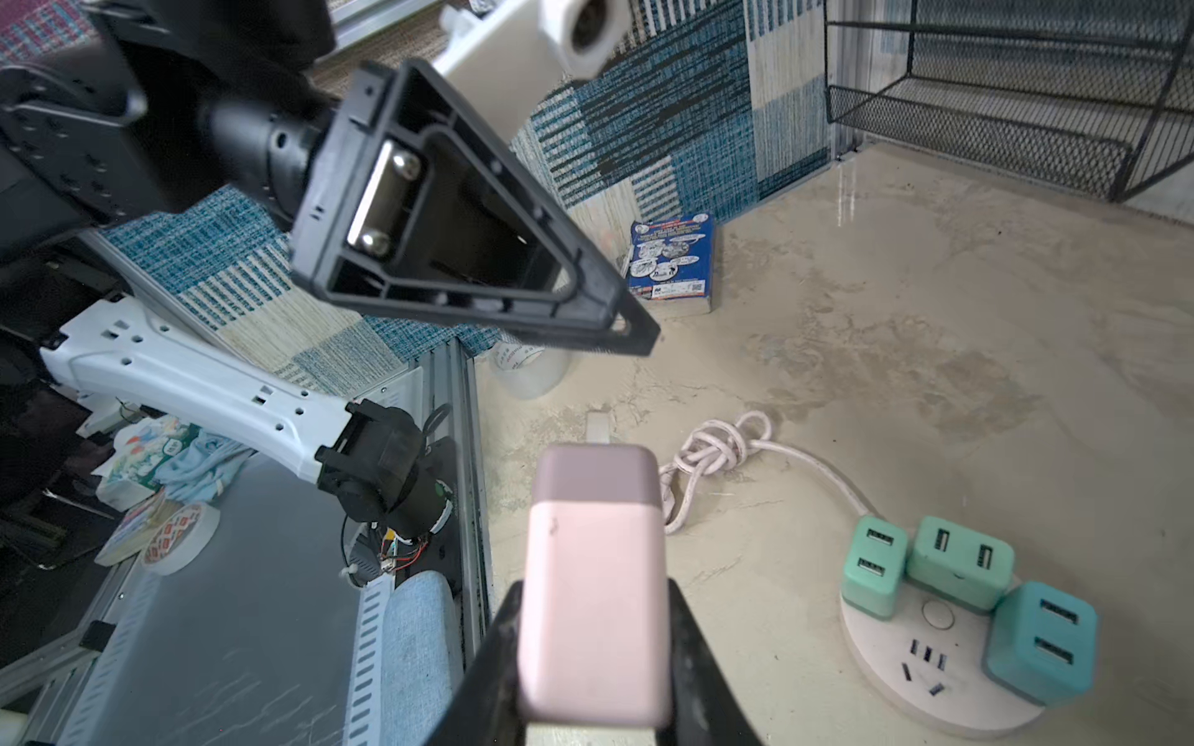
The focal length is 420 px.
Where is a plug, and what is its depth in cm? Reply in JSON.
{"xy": [872, 571], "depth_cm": 23.5}
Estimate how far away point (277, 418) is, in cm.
35.2
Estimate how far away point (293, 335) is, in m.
0.635
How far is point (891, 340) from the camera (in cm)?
41.2
